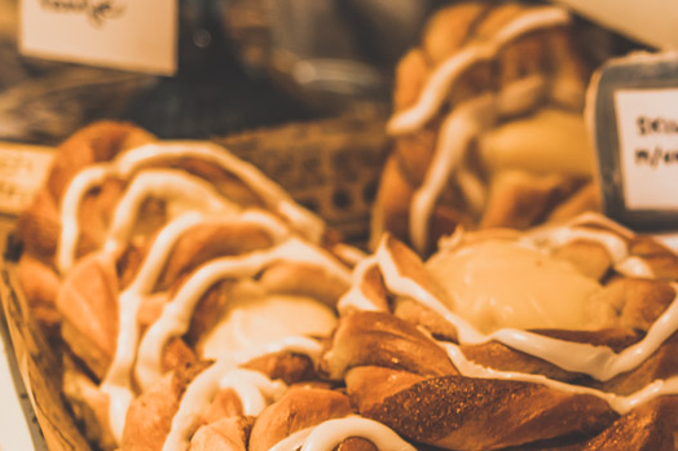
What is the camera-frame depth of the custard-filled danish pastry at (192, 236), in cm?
72.8
